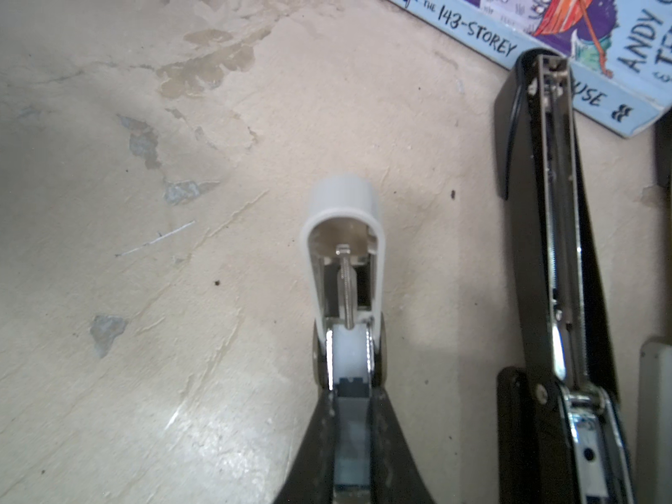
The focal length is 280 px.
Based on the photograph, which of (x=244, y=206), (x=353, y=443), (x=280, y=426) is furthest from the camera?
(x=244, y=206)

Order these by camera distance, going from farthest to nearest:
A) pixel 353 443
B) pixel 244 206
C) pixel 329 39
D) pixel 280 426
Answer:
pixel 329 39, pixel 244 206, pixel 280 426, pixel 353 443

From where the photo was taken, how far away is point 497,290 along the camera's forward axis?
12.8cm

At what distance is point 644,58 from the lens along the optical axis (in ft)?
0.413

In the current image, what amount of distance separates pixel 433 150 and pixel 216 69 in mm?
134

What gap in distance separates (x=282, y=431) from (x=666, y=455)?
0.486 ft

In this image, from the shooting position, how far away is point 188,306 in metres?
0.137

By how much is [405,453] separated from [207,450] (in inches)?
3.69

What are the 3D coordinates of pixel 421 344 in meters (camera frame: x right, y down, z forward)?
(0.039, 0.038, 0.125)

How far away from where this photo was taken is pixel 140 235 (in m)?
0.147

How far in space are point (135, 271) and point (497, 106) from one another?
201mm

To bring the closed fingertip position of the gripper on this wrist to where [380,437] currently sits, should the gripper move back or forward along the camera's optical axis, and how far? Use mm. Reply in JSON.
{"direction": "back", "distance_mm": 23}

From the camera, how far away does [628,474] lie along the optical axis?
8.3 cm

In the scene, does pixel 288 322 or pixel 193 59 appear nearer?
pixel 288 322

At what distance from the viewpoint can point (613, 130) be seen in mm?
139

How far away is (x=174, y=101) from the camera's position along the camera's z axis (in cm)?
16.6

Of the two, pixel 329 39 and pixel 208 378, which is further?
pixel 329 39

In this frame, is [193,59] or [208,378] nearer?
[208,378]

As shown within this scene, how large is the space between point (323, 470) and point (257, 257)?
0.309 ft

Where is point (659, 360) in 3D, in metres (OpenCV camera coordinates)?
(0.134, 0.042, 0.109)

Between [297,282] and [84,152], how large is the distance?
13.7cm

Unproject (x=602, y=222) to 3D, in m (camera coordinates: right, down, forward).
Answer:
(0.131, -0.014, 0.131)

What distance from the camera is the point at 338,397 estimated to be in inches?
3.66

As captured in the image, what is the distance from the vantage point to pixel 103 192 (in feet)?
0.509

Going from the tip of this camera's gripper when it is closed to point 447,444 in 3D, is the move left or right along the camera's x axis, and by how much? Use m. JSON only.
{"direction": "right", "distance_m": 0.041}

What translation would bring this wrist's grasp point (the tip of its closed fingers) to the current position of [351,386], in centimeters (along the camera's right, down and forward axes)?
(0.1, -0.6, 0.4)

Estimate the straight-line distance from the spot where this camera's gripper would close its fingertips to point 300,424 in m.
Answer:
0.038
